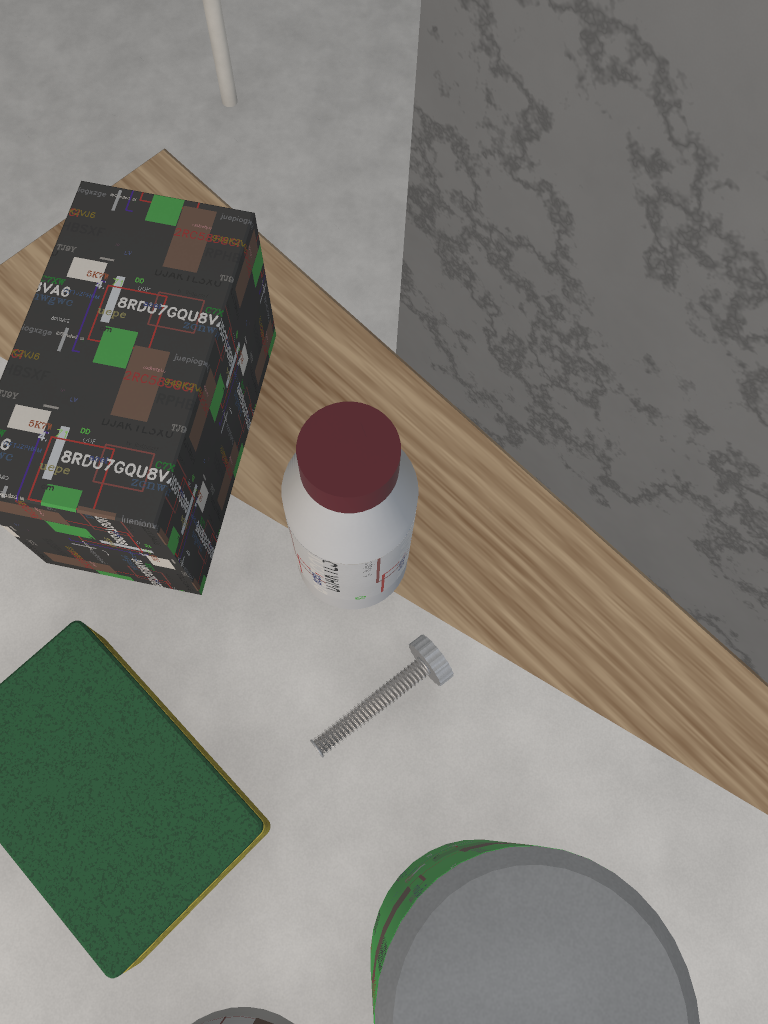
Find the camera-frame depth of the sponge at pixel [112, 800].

Roughly 28.0 centimetres.

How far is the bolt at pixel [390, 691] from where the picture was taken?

Roughly 31.1 centimetres.

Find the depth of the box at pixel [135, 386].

Roughly 27.5 centimetres.

